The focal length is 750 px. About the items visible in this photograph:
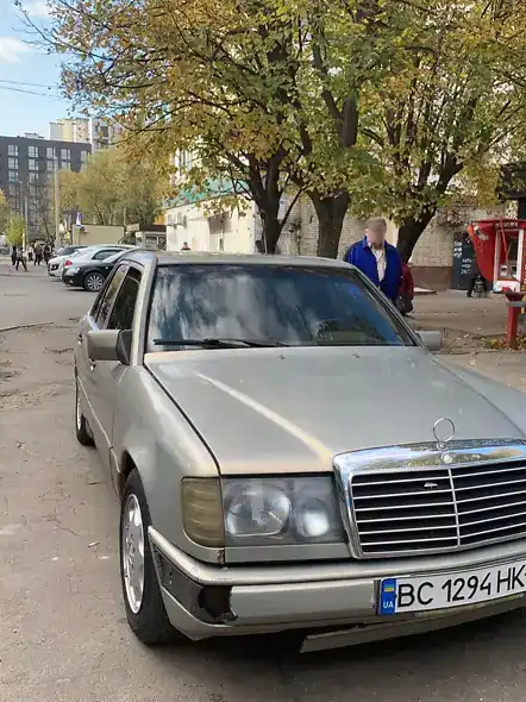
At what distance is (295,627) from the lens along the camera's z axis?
98.1 inches

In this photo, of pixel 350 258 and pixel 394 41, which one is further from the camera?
pixel 394 41

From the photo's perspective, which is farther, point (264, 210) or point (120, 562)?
point (264, 210)

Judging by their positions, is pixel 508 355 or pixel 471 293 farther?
pixel 471 293

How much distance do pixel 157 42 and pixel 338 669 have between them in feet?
30.5

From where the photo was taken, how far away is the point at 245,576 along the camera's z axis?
8.12 feet

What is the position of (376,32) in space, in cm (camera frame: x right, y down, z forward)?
(156, -435, 1028)

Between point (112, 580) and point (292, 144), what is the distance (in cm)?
929

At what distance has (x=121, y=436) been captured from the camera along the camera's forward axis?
11.7ft

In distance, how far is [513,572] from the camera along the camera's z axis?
105 inches

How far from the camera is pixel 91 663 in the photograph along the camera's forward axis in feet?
9.95

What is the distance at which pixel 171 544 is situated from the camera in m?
2.69

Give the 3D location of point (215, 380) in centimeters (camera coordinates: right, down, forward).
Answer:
(-21, 13, 330)

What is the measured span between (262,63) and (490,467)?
10218 mm

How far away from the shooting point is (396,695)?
276 cm

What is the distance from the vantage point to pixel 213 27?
10.7m

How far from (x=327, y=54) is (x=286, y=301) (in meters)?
7.96

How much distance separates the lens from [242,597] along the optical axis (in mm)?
2438

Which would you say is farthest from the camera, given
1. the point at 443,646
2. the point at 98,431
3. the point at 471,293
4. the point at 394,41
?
the point at 471,293

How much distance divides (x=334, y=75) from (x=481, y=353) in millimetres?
4858

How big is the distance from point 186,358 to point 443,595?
1.66 meters

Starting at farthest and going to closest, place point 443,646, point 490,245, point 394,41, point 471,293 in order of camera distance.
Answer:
point 471,293 → point 490,245 → point 394,41 → point 443,646

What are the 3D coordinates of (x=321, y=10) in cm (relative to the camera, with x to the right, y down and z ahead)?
(75, -433, 958)
